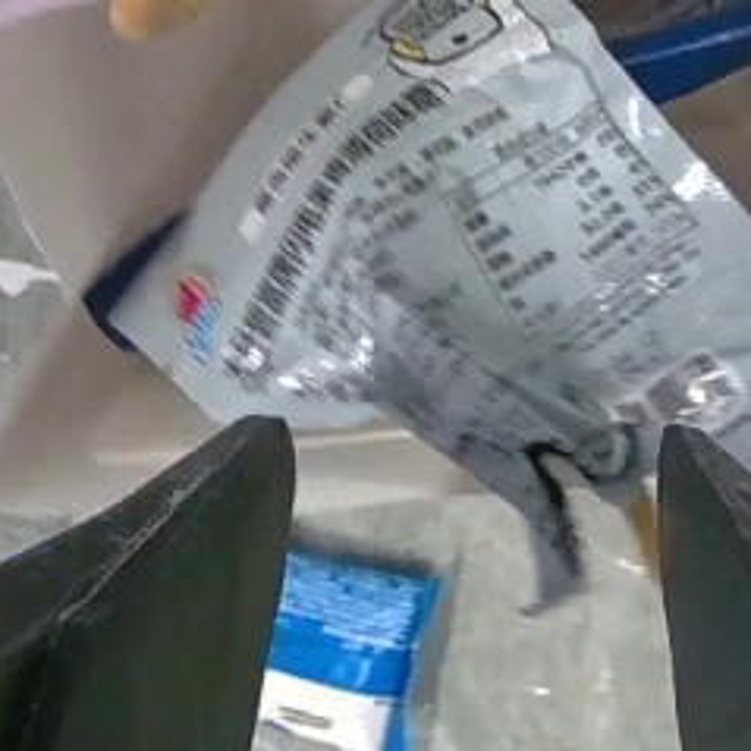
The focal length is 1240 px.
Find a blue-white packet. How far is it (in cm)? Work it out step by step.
Location: (353, 655)
Edge pixels: (337, 746), (374, 565)
Size in the image = √((374 − 337)² + (746 − 565)²) = 185 px
Actual size ≈ 5.5 cm
Distance from the camera = focal length × actual size ÷ size in the image = 1240 × 5.5 ÷ 185 = 36.9 cm
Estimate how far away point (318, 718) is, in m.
0.365
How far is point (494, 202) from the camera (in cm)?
16.5
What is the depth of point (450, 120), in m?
0.168
